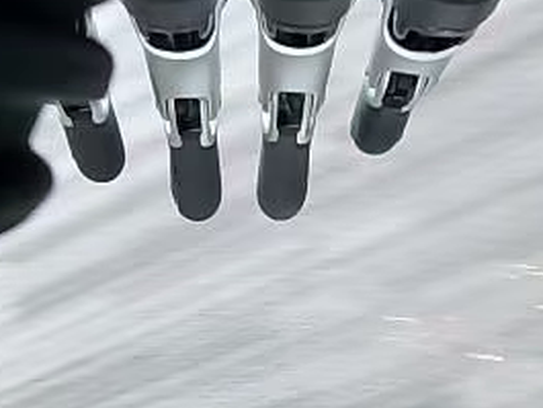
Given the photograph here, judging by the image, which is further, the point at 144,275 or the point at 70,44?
the point at 144,275

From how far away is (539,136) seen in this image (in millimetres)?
568

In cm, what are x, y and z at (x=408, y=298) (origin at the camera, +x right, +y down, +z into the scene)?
(12.4, 8.6, 56.5)

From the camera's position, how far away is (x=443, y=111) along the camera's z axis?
23.82 inches

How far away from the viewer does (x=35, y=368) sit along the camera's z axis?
0.693 m

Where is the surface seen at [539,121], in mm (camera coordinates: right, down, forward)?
(240, -73, 572)

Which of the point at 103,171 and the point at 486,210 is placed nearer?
the point at 103,171

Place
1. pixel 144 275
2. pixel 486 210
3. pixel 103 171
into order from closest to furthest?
pixel 103 171 → pixel 486 210 → pixel 144 275

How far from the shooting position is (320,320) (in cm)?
58.8

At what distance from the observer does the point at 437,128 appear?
0.603 metres

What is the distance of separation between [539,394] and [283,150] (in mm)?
438

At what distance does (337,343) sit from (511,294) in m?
0.159

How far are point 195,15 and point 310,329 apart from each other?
50.6 cm

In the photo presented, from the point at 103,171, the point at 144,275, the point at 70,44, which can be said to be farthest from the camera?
the point at 144,275

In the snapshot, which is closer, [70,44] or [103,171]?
[70,44]

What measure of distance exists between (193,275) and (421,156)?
260 mm

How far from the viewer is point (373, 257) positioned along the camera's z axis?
1.927 feet

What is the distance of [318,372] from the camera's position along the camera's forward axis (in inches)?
22.63

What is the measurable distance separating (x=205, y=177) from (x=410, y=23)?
7.1cm

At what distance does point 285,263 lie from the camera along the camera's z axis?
617 millimetres

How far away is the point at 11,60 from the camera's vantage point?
49 mm

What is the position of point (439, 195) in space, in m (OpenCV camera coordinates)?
(0.155, -0.007, 0.583)

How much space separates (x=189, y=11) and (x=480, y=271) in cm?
49.7
